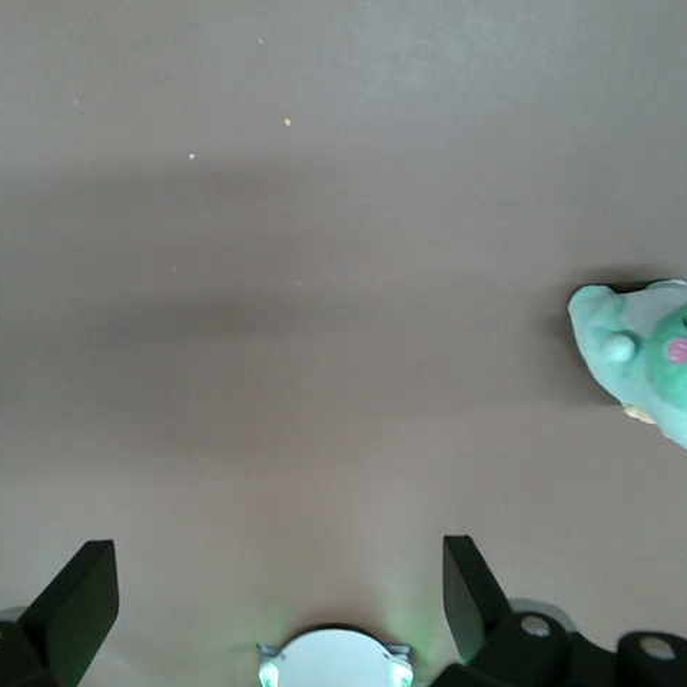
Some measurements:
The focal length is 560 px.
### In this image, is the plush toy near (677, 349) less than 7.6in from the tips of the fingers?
No.

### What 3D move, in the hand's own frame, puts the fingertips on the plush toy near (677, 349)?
9.8in right, 1.3in up and 7.9in forward.

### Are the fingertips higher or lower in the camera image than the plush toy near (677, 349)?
Lower.

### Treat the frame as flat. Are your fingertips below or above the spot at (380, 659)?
Above.

